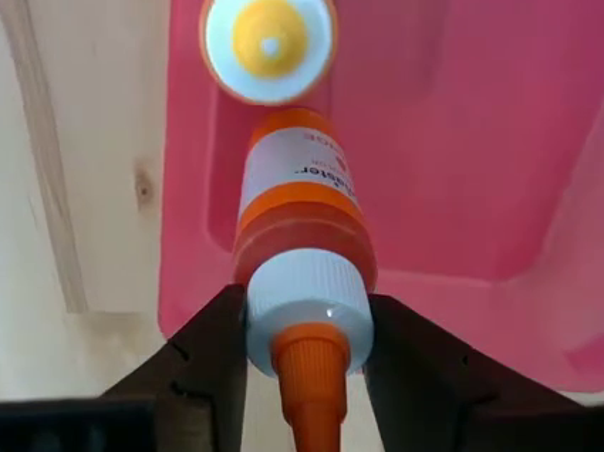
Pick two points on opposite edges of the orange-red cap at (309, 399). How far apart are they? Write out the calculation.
Physical size ≈ 1.1 cm
Edge pixels: (282, 399), (346, 399)
Size in the image = 346 - 282 = 64 px
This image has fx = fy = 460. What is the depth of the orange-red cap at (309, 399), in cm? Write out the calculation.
Distance from the camera = focal length · physical size / size in the image = 460 · 1.1 / 64 = 7.9 cm
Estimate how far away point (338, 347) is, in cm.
8.7
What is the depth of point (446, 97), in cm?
19.5
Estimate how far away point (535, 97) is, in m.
0.196
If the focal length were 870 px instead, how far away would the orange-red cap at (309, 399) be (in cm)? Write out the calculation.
Distance from the camera = focal length · physical size / size in the image = 870 · 1.1 / 64 = 15.0 cm
